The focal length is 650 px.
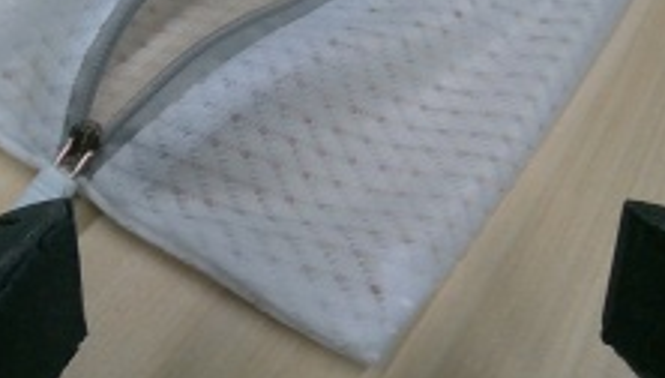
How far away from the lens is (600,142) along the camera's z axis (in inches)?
6.17

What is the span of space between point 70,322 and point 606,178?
11.9 centimetres

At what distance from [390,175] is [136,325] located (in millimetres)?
63

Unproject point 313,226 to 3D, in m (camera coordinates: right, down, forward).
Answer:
(-0.004, 0.008, 0.138)

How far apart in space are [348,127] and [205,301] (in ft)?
0.171

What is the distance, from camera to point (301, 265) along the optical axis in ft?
0.437

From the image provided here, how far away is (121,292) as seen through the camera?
0.127m

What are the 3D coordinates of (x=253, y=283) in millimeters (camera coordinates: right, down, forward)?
(-16, 19, 131)

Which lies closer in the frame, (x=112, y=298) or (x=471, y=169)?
(x=112, y=298)

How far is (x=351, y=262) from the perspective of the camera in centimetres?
13.5

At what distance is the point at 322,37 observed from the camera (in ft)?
0.536

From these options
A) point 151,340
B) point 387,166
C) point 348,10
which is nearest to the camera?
point 151,340

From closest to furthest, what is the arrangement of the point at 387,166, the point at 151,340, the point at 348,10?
the point at 151,340 < the point at 387,166 < the point at 348,10

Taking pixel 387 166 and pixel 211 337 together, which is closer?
pixel 211 337

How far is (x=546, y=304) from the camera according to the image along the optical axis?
0.135 meters

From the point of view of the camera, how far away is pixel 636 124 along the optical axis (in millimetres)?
160

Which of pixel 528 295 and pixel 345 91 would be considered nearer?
pixel 528 295

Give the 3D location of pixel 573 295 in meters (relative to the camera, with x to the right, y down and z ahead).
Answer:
(0.049, 0.022, 0.137)

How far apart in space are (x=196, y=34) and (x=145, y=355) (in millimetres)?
80

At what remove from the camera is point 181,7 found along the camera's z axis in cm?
16.5

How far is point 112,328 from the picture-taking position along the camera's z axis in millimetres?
123

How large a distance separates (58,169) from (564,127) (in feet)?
0.381

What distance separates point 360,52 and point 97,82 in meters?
0.064
